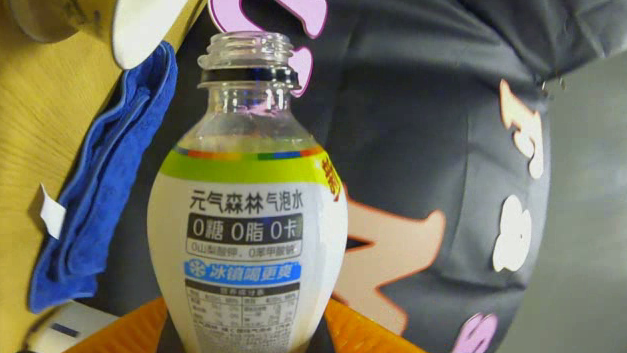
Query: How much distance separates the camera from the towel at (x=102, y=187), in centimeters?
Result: 27.8 cm
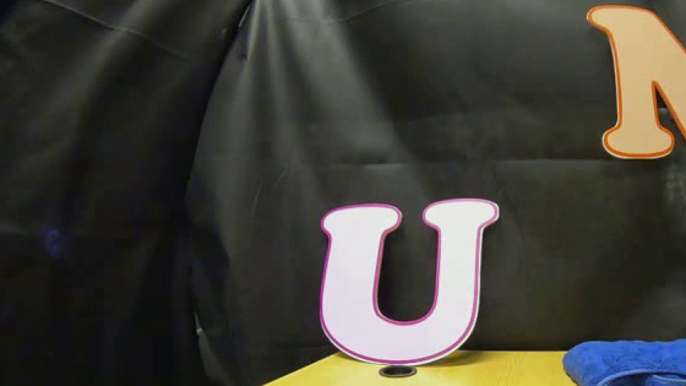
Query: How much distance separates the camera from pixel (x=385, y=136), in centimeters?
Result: 67.7 cm
